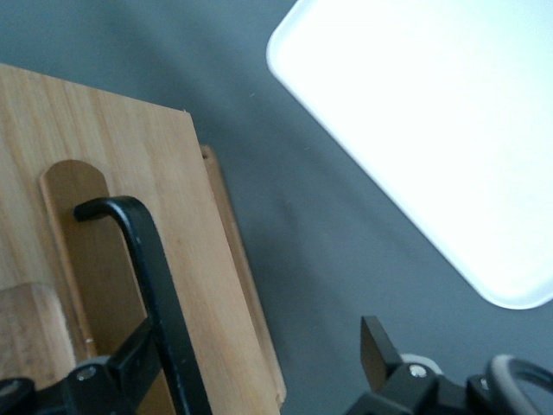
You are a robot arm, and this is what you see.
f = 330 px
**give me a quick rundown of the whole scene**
A light wooden box or panel with a curved black bar in front of it is on the left, and a bright white rounded-corner tray or board is at the upper right. Both are over a plain grey-blue surface. Black gripper parts show along the bottom edge.

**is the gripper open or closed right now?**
Looks open, jaws apart

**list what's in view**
wooden box or panel, black curved bar, white tray or board, grey surface, black gripper parts

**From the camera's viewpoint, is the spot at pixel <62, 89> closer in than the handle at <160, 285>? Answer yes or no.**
no

